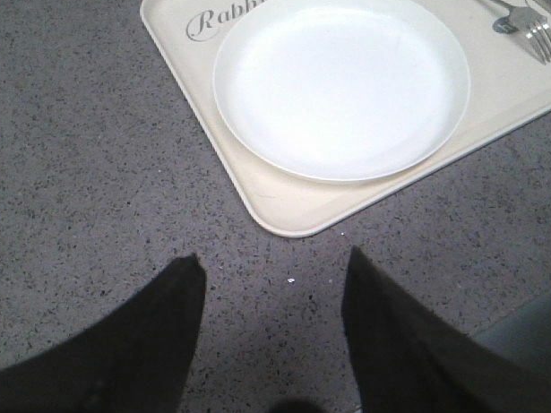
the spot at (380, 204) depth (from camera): 29.2 cm.
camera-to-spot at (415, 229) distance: 28.3 cm.
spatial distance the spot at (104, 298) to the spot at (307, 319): 12.5 cm.
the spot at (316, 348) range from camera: 25.5 cm.
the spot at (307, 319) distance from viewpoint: 26.2 cm.
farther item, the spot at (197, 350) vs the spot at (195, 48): The spot at (195, 48).
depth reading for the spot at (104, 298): 27.4 cm.
